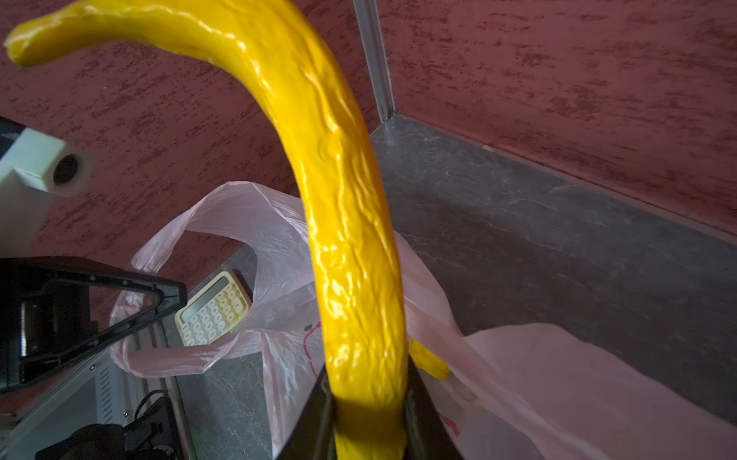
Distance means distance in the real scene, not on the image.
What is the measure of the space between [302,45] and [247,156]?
0.55m

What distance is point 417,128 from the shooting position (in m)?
0.65

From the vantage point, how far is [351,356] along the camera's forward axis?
7.2cm

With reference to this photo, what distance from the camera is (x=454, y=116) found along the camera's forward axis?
59.8 cm

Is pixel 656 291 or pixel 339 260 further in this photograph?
pixel 656 291

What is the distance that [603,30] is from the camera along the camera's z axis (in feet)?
1.05

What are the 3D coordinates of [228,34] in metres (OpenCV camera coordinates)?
(-0.036, -0.047, 0.069)

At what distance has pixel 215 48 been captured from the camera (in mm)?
73

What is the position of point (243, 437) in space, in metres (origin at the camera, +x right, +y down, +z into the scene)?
(-0.171, 0.290, 0.371)

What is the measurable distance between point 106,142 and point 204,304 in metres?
0.30

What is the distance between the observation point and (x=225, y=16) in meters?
0.07

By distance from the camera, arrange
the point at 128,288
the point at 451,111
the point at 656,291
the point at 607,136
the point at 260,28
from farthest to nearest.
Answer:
the point at 451,111 → the point at 607,136 → the point at 656,291 → the point at 128,288 → the point at 260,28

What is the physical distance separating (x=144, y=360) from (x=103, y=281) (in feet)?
0.19

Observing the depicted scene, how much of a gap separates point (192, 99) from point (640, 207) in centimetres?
74.8

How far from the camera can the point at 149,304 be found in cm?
17.5

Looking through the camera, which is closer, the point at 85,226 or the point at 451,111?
the point at 85,226

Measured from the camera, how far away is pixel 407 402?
2.84 inches

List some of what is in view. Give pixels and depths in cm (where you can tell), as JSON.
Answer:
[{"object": "yellow ball", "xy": [428, 360]}, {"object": "banana", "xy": [342, 222], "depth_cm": 6.9}]
